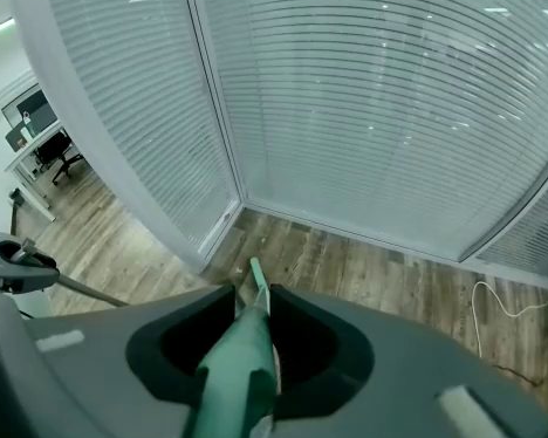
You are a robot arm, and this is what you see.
Query: What's the range from the camera to the spot at (x=204, y=89)?
Result: It's roughly 48.9 cm from the lens.
Query: Depth to the spot at (x=172, y=279), please.
Result: Roughly 77.6 cm.
Query: does the camera sit more than 40 cm from the spot at (x=409, y=273)
True or false?
Result: True
Query: Is the gap between the camera and the spot at (x=290, y=131) smaller than 40 cm? True or false?
Result: False
